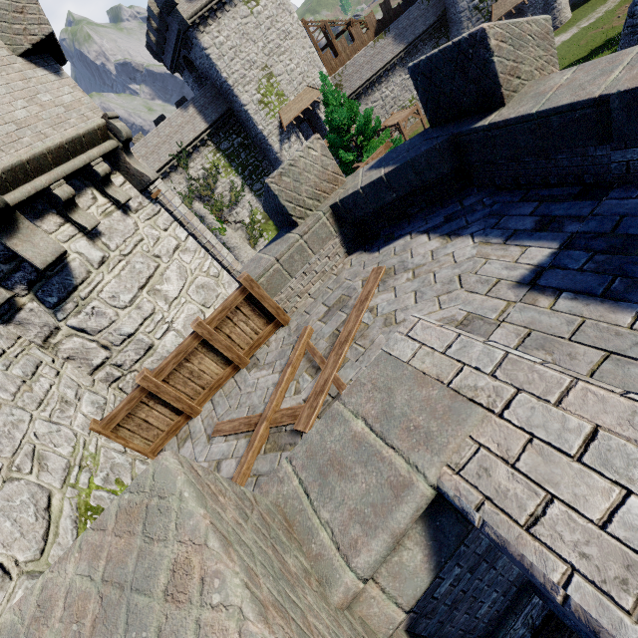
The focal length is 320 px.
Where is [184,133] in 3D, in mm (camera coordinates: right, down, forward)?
(-12957, -17967, 30828)

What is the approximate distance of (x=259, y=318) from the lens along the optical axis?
19.2 ft

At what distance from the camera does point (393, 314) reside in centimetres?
451

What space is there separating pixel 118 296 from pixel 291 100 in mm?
33883

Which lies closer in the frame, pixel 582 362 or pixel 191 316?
pixel 582 362

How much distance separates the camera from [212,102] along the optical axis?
3119 centimetres

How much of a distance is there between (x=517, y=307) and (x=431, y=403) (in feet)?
6.65

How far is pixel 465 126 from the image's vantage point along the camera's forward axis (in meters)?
4.65

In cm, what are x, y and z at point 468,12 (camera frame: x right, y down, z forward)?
(1604, -3300, 3434)

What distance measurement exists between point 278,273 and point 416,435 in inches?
169

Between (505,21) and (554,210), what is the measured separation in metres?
2.42

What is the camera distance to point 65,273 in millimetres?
5590

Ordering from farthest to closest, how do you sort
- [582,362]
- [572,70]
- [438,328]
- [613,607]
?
[572,70] > [582,362] > [438,328] > [613,607]

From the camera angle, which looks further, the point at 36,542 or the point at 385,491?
the point at 36,542

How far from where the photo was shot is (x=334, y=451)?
7.45 feet

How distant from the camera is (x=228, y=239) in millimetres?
35031

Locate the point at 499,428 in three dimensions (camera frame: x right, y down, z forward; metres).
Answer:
(1.01, 0.61, 1.78)

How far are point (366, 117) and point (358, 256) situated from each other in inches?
613

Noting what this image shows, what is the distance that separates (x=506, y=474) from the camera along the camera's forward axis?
1.62 metres

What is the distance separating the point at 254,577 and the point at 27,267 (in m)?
6.31

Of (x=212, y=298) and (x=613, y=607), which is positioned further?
(x=212, y=298)

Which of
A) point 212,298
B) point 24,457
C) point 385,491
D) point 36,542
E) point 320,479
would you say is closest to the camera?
point 385,491

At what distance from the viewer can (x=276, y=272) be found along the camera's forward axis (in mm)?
5762
